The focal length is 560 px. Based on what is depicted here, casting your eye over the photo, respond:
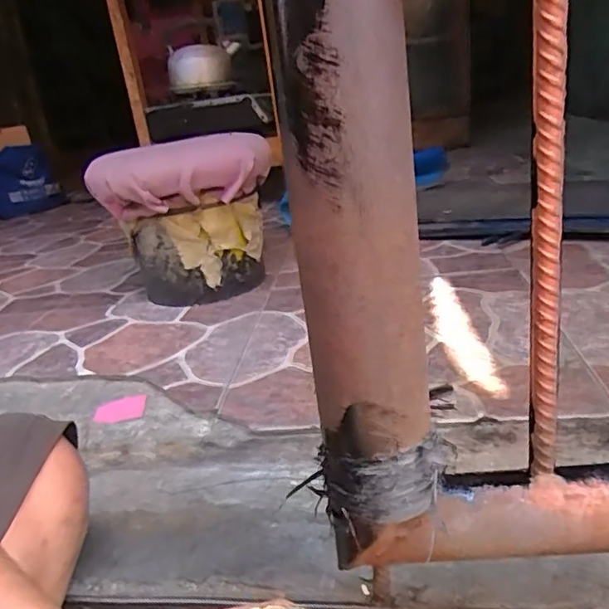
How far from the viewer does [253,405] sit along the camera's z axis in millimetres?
625

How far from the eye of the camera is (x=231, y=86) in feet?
5.351

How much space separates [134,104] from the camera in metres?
1.659

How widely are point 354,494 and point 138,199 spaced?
68.9 cm

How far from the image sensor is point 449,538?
0.296 m

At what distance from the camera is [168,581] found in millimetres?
450

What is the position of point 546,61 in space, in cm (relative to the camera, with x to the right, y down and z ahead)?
(10.0, -10.0, 23.3)

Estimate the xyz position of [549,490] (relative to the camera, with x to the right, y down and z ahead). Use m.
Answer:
(0.128, 0.098, 0.296)

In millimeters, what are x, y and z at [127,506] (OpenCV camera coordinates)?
(-175, 199, 558)

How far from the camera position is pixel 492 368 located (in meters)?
0.632

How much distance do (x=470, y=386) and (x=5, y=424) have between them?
1.443ft

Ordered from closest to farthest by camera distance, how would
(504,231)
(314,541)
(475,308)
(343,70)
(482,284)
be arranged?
(343,70), (314,541), (475,308), (482,284), (504,231)

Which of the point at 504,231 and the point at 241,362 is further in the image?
the point at 504,231

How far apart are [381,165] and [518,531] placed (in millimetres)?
198

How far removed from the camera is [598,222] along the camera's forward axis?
994 millimetres

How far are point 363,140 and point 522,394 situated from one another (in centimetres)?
43.5

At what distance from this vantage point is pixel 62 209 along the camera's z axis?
8.208ft

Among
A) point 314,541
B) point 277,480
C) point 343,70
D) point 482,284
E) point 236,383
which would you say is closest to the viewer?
point 343,70

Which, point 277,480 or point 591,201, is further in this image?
point 591,201

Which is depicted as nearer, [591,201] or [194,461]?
[194,461]

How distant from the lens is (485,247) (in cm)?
101.8

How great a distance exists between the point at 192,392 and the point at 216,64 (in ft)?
4.256

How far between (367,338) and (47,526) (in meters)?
0.295
